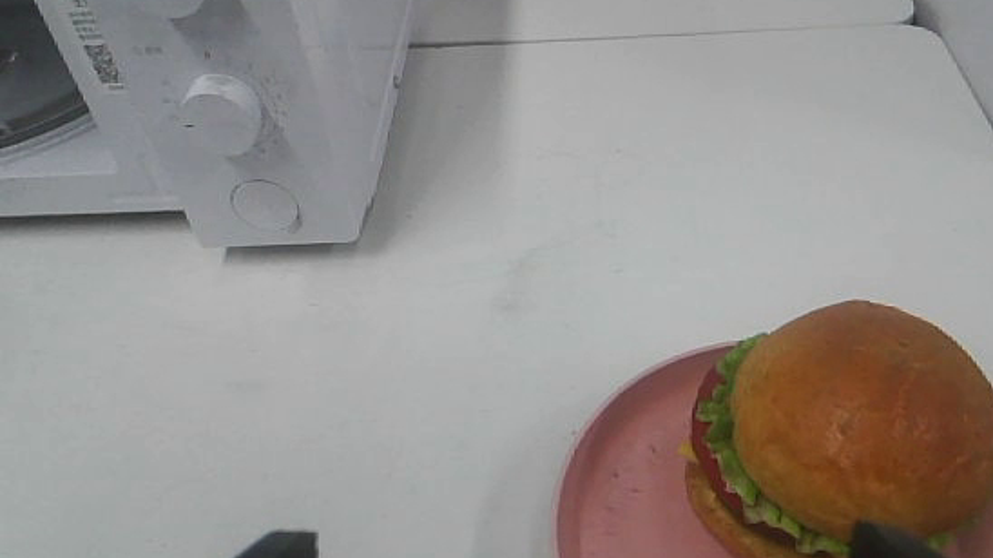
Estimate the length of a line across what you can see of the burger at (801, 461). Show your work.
Actual size ≈ 12.6 cm
Edges: (695, 509), (986, 379)
Size in the image = √((986 - 695)² + (509 - 379)²) = 319 px
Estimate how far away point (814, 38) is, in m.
0.680
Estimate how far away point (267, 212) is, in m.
0.506
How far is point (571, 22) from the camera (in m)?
0.706
